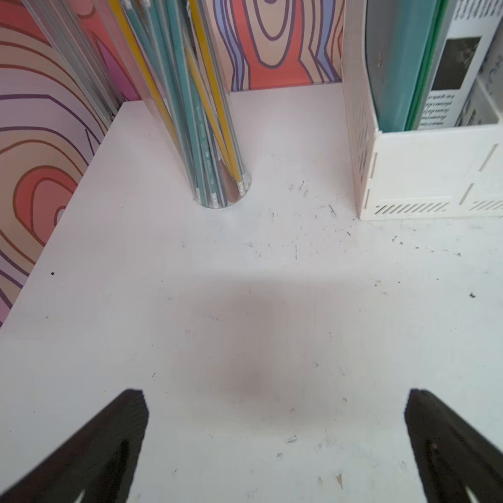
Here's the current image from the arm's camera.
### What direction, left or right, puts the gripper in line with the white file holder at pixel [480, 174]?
right

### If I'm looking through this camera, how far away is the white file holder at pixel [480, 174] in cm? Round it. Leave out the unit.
21

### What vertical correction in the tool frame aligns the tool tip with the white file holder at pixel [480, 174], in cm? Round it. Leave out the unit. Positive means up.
4

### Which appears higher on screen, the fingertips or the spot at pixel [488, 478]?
the fingertips

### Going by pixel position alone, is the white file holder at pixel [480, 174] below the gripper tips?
no

